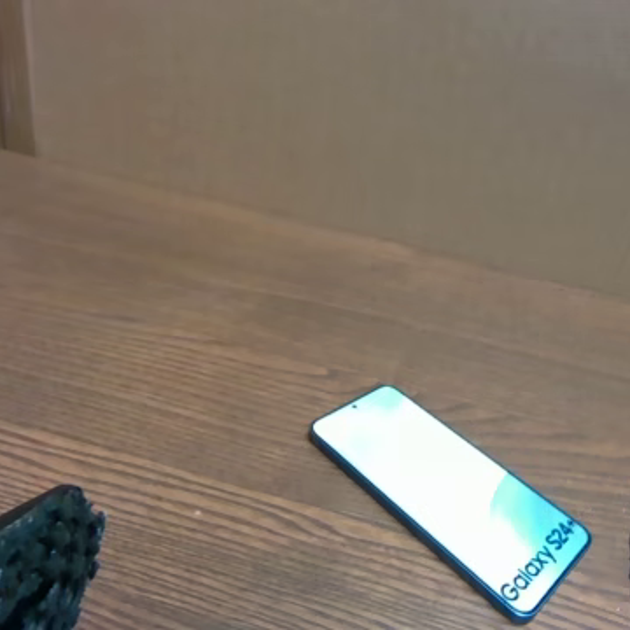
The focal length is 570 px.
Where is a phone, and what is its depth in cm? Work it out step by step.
Pixel: (513, 543)
Endpoints: (341, 408), (558, 582)
Apparent size = sqrt((558 - 341)**2 + (582 - 408)**2) = 278 px
Physical size ~ 15.5 cm
Depth = focal length * physical size / apparent size = 570 * 15.5 / 278 = 31.8 cm
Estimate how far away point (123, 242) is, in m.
0.518
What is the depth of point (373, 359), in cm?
42.9
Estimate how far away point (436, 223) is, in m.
0.610
